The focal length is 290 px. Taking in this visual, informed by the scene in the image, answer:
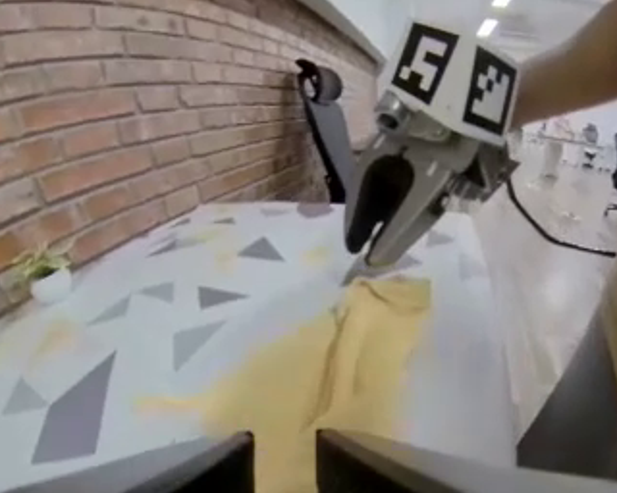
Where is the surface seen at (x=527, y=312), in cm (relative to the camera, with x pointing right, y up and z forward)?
(125.4, -33.4, 144.4)

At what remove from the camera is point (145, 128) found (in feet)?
1.761

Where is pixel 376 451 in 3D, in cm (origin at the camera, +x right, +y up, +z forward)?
(2.4, -6.5, 7.8)

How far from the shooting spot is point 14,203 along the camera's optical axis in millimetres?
313

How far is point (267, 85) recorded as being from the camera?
0.946 meters

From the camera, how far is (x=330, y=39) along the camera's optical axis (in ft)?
4.763

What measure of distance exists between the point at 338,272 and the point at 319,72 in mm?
892

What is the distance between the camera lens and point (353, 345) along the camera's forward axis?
0.720 ft

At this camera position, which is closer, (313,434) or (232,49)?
(313,434)

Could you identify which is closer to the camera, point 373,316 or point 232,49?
point 373,316

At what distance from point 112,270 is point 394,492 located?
1.612 feet

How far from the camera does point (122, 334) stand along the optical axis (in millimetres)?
259

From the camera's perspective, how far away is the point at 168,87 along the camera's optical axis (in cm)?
57.8

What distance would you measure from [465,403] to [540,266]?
2.361m

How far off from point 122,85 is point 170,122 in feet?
0.453

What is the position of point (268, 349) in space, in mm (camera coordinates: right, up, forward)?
(-33, -87, 233)

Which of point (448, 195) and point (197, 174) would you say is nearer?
point (448, 195)

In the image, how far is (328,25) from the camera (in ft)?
4.645

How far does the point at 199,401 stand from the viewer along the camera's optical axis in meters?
0.183

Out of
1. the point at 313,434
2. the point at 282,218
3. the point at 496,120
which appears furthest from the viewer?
the point at 282,218

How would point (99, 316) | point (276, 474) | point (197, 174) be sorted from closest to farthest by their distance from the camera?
point (276, 474) → point (99, 316) → point (197, 174)

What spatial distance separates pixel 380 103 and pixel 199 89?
0.610 m

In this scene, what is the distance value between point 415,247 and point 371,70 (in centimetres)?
245.8
